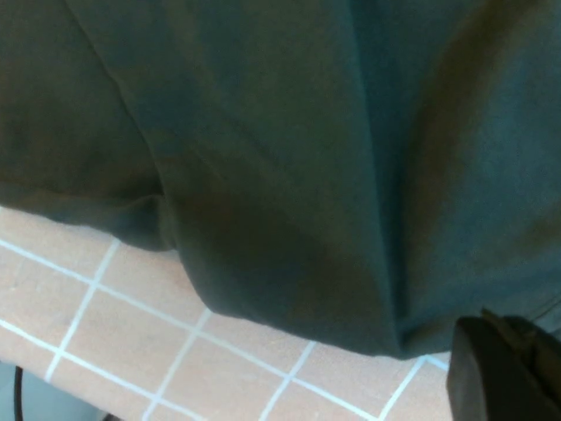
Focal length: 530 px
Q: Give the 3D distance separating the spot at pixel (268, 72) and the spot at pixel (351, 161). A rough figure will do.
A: Approximately 2 inches
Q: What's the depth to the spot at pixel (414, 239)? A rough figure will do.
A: Approximately 9 inches
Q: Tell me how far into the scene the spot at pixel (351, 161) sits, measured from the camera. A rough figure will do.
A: Approximately 8 inches
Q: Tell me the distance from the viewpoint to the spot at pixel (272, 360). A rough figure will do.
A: Approximately 9 inches
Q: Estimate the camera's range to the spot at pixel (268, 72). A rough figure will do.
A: Approximately 8 inches
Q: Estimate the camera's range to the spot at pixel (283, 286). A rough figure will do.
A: Approximately 9 inches
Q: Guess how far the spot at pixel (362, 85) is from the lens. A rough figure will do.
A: Approximately 8 inches
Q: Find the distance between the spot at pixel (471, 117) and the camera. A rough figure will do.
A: Approximately 8 inches
